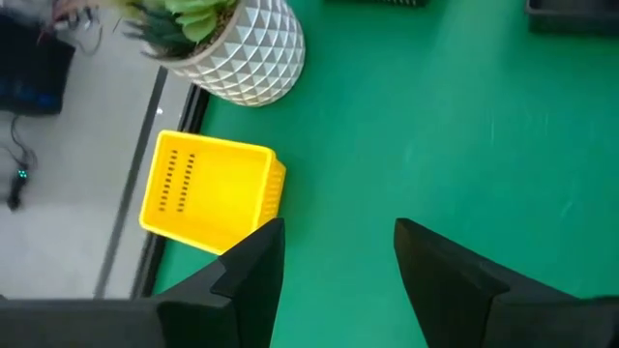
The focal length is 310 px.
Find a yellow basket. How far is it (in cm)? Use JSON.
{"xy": [208, 190], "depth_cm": 39.1}
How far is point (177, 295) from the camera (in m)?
0.058
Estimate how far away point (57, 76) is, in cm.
196.7
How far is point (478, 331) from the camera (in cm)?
6.1
